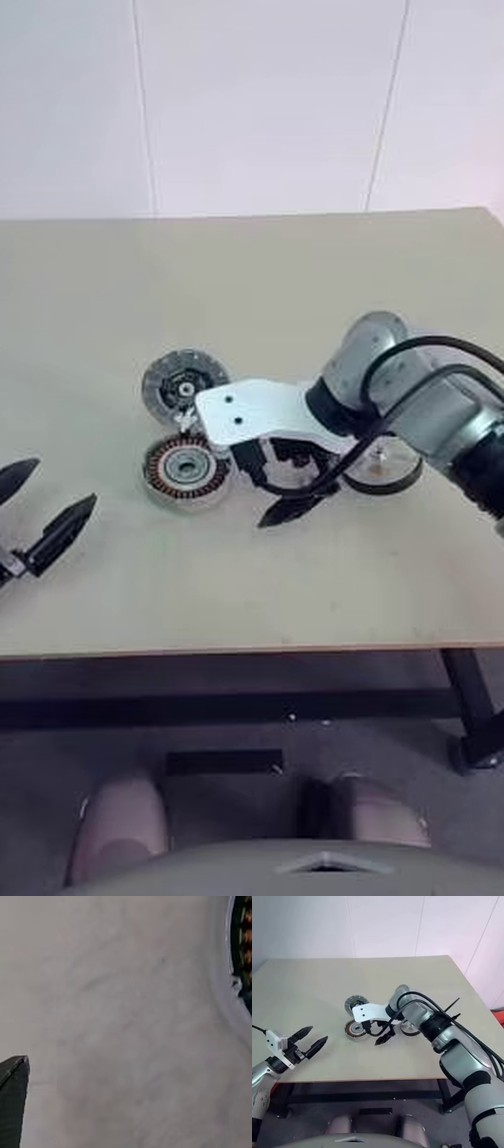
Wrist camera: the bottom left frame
The z-distance from the camera to point (204, 1135) is 172 mm.
The camera's distance to point (205, 1096) comes out to 171 mm.
Relative to the camera, point (85, 1009) sits at a depth of 162 mm.
In this image, the depth of point (213, 988) is roughly 168 mm.
